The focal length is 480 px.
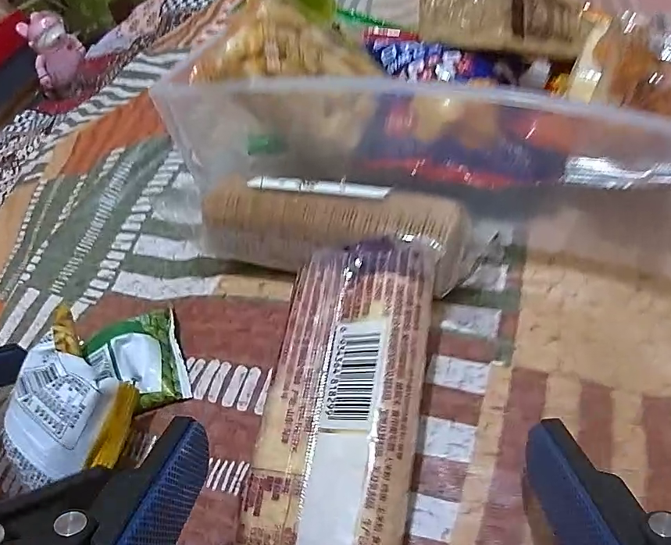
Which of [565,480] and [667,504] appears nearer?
[565,480]

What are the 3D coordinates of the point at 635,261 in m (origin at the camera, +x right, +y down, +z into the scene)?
(0.119, -0.006, 0.166)

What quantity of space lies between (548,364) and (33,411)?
178 mm

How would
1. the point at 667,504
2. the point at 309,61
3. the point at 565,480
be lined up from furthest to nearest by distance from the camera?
the point at 309,61 → the point at 667,504 → the point at 565,480

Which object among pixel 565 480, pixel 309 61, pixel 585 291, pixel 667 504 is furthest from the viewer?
pixel 309 61

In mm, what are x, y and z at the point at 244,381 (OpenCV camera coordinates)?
(-33, 38, 167)

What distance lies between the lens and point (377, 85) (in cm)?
15.5

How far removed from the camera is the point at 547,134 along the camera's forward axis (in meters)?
0.141

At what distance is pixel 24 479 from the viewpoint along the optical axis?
0.136 metres

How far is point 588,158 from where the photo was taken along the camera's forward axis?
14.1 cm

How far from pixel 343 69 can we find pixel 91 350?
0.157m

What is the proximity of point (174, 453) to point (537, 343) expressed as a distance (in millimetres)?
122

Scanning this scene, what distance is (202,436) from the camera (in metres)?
0.111

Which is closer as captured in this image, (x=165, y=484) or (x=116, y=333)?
(x=165, y=484)

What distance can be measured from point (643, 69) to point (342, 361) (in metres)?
0.143

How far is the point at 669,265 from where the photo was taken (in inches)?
6.24

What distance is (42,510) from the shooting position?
4.25 inches

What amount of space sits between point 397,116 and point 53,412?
0.154 metres

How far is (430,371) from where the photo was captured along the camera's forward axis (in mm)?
154

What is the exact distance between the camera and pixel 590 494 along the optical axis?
0.076 meters

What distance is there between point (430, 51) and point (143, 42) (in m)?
1.011

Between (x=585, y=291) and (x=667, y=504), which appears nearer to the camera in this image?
(x=667, y=504)

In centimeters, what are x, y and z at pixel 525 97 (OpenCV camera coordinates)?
(5.8, -5.6, 13.5)
